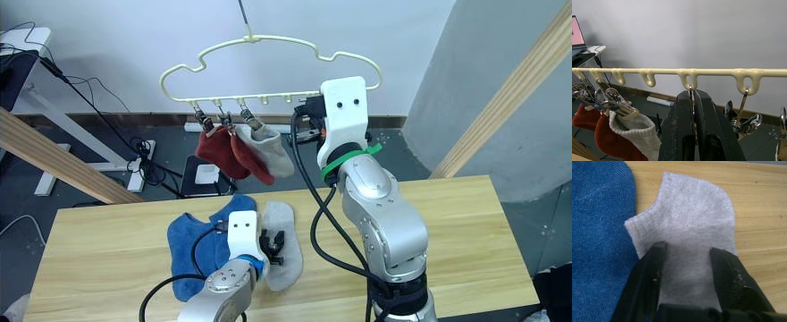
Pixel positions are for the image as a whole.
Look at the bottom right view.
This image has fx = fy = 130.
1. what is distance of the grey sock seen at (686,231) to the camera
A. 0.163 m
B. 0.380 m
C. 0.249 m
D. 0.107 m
D. 0.107 m
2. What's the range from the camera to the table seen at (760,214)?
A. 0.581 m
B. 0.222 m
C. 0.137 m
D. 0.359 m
C. 0.137 m
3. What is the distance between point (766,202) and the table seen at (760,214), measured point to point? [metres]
0.019 m
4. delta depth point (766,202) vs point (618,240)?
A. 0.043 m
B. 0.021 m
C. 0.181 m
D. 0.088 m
A. 0.043 m
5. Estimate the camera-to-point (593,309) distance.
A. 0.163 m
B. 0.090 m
B. 0.090 m
